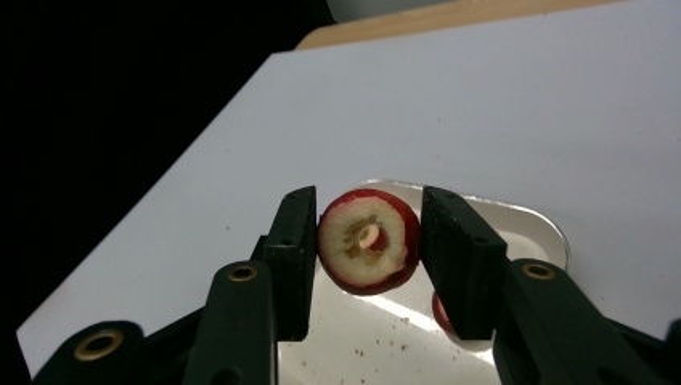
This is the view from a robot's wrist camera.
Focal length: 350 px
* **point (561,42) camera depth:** 27.5 cm
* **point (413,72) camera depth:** 34.7 cm
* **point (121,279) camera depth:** 37.2 cm
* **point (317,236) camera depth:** 8.5 cm
